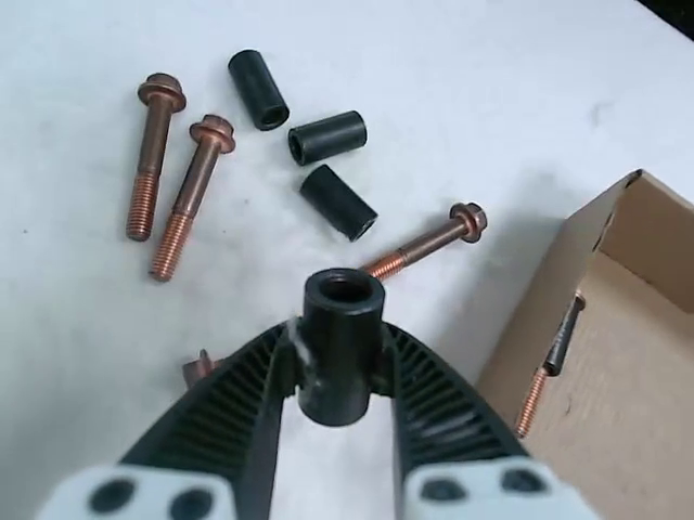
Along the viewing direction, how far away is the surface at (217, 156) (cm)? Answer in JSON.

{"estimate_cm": 21.2}

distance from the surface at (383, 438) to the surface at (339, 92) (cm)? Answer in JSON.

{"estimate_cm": 17.0}

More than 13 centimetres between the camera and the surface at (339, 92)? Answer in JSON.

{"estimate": true}

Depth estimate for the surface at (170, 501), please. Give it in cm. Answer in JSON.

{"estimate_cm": 7.2}

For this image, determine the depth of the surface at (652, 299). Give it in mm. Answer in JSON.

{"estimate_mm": 256}

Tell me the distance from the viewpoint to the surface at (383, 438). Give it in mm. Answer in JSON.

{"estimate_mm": 198}

